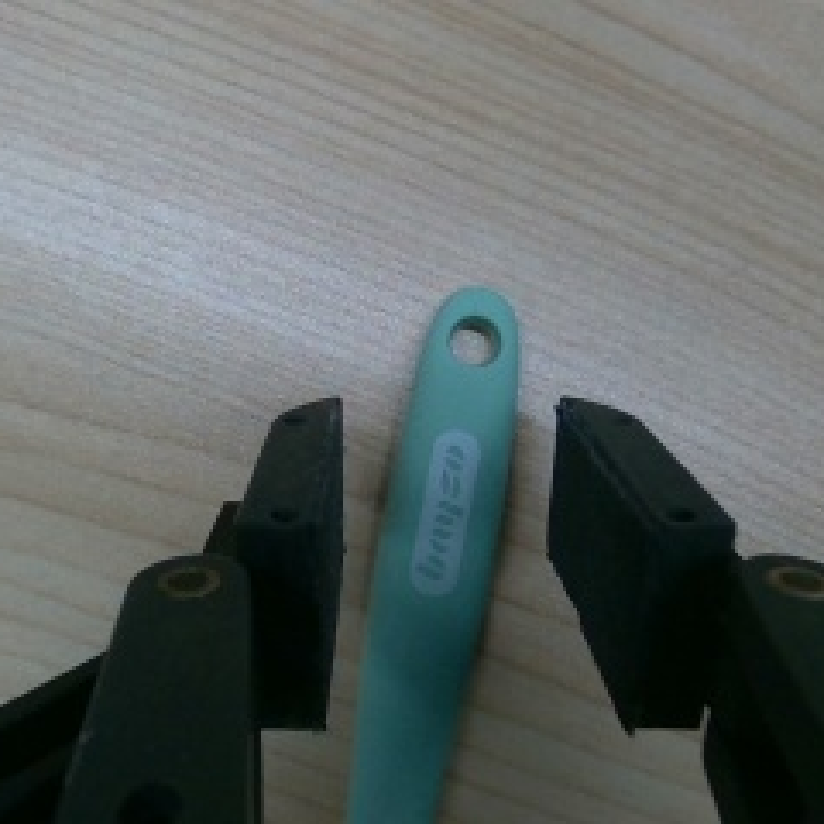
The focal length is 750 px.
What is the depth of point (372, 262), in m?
0.121
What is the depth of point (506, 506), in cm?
12.0
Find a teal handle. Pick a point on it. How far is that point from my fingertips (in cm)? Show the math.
Where the fingertips would meet: at (445, 454), depth ≈ 11.2 cm
Teal handle: at (451, 472), depth ≈ 11.4 cm
Ahead = object depth - fingertip depth = 11.4 - 11.2 = 0.2 cm
Right of the fingertips ≈ 0.1 cm
Down from the fingertips ≈ 0.3 cm
Total distance = √(ahead² + right² + down²) = √(0.2² + 0.1² + 0.3²) = 0.4 cm
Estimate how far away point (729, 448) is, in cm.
12.0
